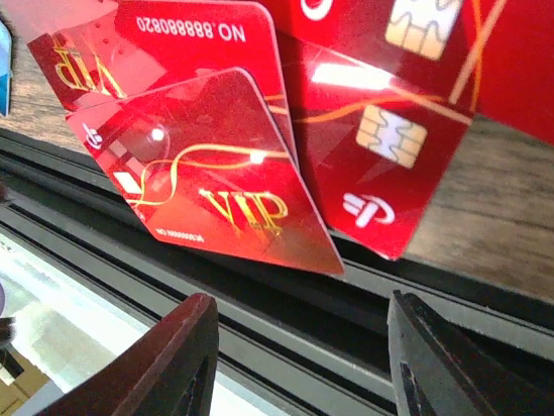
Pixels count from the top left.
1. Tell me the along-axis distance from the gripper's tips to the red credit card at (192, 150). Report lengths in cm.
1.8
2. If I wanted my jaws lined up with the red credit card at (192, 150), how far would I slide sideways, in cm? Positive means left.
2.7
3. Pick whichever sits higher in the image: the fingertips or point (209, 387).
the fingertips
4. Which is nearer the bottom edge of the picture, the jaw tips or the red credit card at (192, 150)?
the jaw tips
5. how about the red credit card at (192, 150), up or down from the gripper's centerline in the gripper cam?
up
